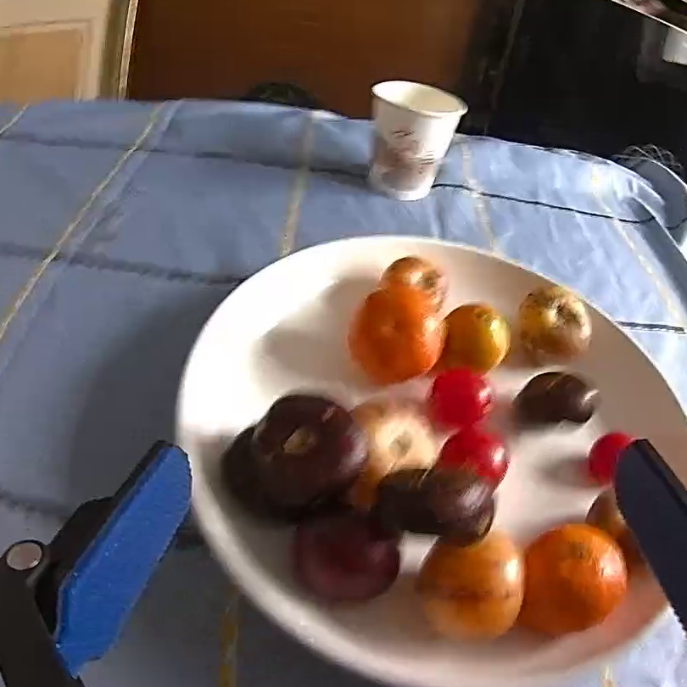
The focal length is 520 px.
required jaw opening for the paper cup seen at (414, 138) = 64 mm
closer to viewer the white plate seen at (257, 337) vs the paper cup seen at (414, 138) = The white plate
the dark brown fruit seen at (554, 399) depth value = 260 mm
